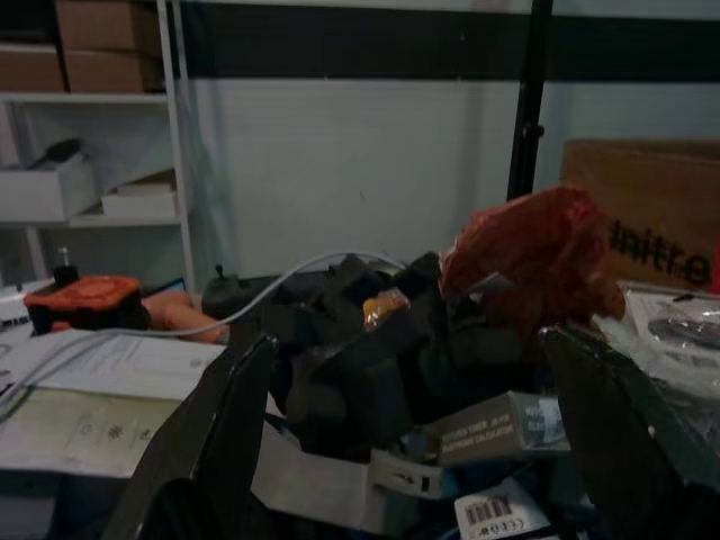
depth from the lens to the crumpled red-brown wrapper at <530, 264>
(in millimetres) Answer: Around 273 millimetres.
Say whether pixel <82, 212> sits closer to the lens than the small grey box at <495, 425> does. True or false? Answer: False
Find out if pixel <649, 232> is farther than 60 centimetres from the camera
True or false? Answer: False
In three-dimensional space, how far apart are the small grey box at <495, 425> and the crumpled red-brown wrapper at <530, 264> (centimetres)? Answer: Best guess: 10.7 centimetres.
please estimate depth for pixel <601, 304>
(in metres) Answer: It's about 0.271 metres away.
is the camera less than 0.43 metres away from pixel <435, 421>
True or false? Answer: True
